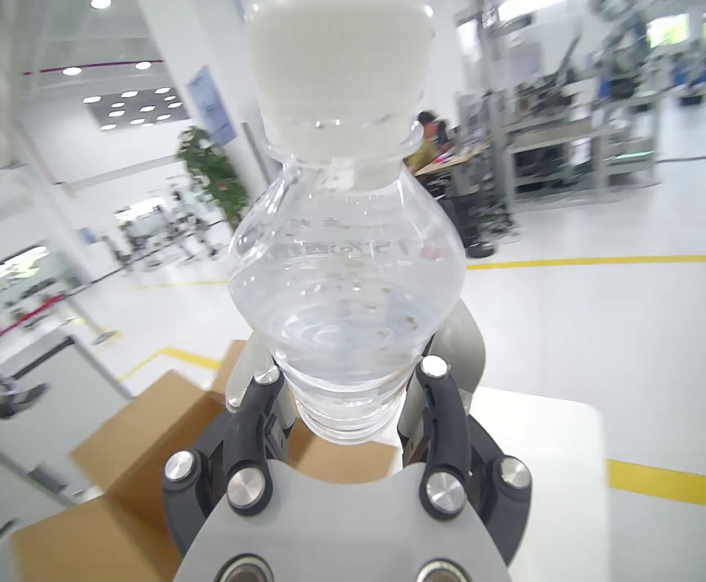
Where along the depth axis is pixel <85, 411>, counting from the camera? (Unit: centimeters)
84.0 cm or so.
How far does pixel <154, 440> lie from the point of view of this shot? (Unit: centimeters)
Roughly 45.3 cm from the viewpoint.
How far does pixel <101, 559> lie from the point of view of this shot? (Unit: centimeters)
Somewhere near 28.6 cm.
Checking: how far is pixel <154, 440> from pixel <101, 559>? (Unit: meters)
Looks like 0.184 m.
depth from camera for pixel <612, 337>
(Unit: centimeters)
116.5 cm or so.
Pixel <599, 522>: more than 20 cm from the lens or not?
yes
